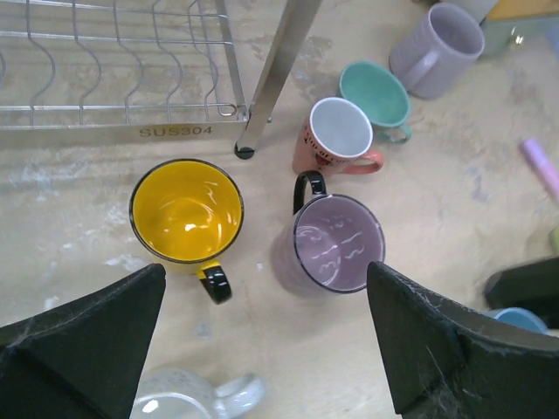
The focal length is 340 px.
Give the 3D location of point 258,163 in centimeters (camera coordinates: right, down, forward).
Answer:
(-3.0, -5.7, 39.8)

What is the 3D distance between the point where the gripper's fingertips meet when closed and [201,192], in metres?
0.178

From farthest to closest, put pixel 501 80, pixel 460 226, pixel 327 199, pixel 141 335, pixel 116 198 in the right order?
pixel 501 80 → pixel 460 226 → pixel 116 198 → pixel 327 199 → pixel 141 335

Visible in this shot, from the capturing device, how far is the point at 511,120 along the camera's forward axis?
0.564 metres

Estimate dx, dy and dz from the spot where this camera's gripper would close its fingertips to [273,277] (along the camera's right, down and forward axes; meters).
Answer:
(-0.003, 0.044, 0.214)

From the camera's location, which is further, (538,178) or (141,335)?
(538,178)

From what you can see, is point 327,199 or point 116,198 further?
point 116,198

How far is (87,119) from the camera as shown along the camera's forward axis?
355mm

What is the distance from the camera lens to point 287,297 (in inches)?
14.15

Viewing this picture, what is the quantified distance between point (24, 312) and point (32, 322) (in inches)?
10.50

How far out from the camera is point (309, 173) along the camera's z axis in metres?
0.328

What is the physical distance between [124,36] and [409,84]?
14.56 inches

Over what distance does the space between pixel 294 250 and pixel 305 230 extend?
0.265 ft

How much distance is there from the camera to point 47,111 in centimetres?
34.5

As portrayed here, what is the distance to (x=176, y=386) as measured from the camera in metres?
0.237

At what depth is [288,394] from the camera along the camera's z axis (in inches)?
12.97

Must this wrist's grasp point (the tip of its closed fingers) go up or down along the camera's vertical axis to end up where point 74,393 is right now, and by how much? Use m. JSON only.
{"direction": "down", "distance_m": 0.020}

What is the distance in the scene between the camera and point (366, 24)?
1.746ft

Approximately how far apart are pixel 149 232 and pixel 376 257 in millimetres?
201

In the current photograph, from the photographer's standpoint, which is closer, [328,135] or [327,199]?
[327,199]

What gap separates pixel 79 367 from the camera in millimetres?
84

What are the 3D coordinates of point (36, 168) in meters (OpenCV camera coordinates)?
(-0.240, -0.043, 0.326)

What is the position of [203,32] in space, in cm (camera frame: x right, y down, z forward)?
(-10.4, -23.2, 43.4)

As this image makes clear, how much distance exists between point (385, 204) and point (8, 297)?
1.321 ft

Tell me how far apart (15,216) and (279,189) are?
0.847ft

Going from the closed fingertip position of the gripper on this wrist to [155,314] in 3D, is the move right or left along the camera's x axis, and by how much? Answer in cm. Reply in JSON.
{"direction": "left", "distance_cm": 4.3}

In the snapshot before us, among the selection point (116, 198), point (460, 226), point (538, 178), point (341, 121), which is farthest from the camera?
point (538, 178)
